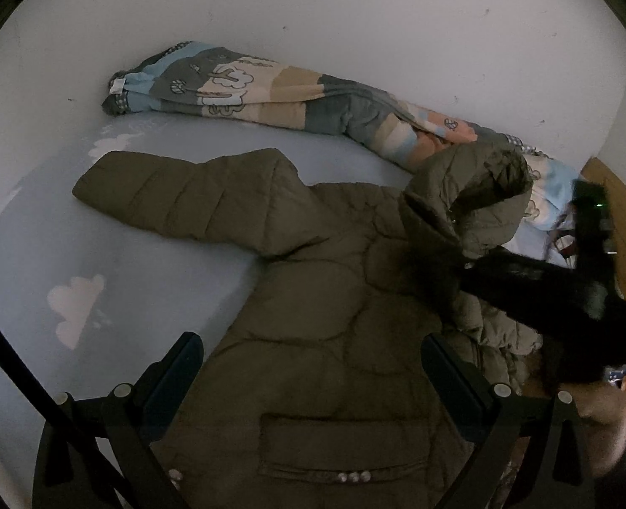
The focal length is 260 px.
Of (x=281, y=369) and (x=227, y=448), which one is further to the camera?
(x=281, y=369)

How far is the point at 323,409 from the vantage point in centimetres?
17.5

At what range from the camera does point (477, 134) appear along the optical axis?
0.619 m

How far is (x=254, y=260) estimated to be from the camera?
302 millimetres

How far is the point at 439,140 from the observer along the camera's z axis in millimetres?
570

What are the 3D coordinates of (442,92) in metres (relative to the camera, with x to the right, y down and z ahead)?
(0.517, -0.649, 0.798)

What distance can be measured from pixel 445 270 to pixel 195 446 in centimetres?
26.9

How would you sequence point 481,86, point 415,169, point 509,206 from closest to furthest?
point 509,206, point 415,169, point 481,86

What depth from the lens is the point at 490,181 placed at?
0.485 m

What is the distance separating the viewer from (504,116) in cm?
76.7

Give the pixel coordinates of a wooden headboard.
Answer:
(622, 214)

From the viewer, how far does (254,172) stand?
330 millimetres

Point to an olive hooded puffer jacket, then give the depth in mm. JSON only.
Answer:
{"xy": [314, 315], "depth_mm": 229}

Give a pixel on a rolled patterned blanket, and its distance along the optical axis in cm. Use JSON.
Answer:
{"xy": [272, 92], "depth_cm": 53.2}

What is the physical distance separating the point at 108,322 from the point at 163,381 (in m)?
0.220

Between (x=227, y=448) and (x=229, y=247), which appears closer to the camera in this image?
(x=227, y=448)

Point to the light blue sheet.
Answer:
(41, 252)

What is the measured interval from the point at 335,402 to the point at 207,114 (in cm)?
67.0

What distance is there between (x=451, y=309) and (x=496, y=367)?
10.1 cm

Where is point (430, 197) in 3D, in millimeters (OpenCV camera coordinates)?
(202, -98, 408)

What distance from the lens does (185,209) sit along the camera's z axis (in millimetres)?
303
